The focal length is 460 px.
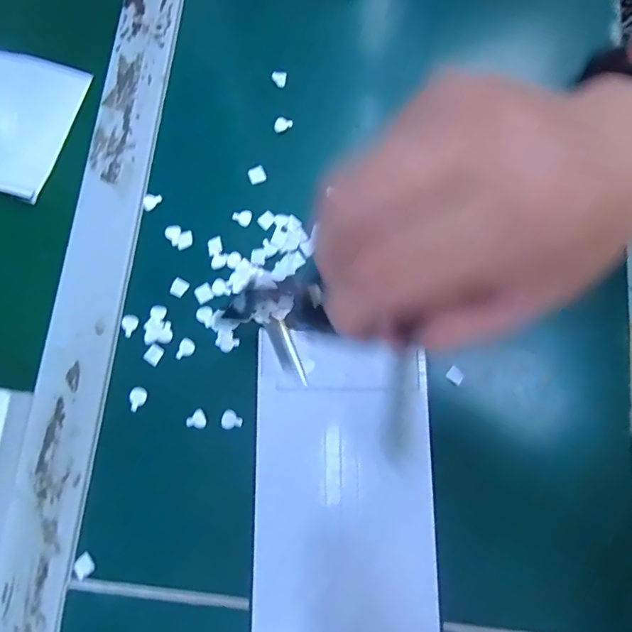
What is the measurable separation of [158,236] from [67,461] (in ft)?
0.46

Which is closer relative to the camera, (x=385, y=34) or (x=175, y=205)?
(x=175, y=205)

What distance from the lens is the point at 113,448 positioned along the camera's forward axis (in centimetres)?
25.6

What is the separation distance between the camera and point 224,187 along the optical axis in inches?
11.43

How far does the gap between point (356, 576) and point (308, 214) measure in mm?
208

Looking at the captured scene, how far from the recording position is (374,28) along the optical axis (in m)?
0.33

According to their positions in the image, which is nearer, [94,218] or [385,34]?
[94,218]

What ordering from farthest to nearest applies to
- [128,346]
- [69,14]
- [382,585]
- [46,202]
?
[69,14] → [46,202] → [128,346] → [382,585]

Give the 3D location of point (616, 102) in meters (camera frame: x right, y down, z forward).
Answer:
(0.105, -0.075, 0.162)

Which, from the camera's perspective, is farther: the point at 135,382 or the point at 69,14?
the point at 69,14

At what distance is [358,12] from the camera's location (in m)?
0.33

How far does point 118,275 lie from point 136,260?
0.01 metres

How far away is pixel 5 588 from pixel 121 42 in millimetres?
337

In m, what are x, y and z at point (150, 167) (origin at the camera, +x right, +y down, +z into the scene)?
(-0.105, -0.094, 0.293)

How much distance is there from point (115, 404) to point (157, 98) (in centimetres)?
19.8

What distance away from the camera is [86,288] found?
27.5cm

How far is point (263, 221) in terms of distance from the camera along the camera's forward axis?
11.22 inches

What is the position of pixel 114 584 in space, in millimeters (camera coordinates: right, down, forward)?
(-107, 143, 246)

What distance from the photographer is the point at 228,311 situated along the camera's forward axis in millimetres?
273

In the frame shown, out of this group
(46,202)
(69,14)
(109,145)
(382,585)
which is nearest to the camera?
(382,585)

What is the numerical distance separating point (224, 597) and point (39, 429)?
0.455 feet

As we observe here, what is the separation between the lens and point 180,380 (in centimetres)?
26.5

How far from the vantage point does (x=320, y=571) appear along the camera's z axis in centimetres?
24.7
